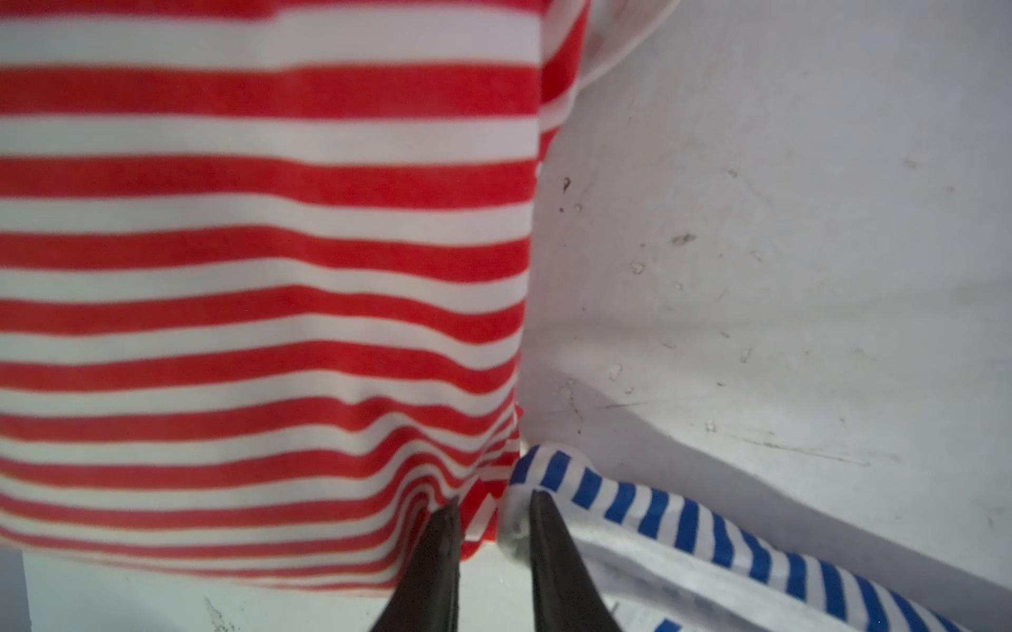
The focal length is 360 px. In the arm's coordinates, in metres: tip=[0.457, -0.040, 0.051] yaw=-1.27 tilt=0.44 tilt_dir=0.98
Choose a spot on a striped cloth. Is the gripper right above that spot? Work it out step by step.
Striped cloth: at (269, 167)
Where the gripper would land: (500, 503)
Error right in the image ≈ -0.018 m
Error up in the image ≈ 0.074 m
Image right, in the arm's axes = (cos(yaw), sin(yaw)) = (cos(-1.27), sin(-1.27)) = (0.296, -0.955)
Image up, in the arm's axes = (-sin(yaw), cos(yaw)) = (0.955, 0.296)
Move = error right × image right + error up × image up = -0.018 × (0.296, -0.955) + 0.074 × (0.955, 0.296) = (0.065, 0.039) m
New position = tip + move = (0.457, -0.040) + (0.065, 0.039) = (0.522, -0.001) m
Length of the move = √(0.065² + 0.039²) = 0.076 m
Lined up (within 0.02 m)? 0.076 ≥ 0.02, so no
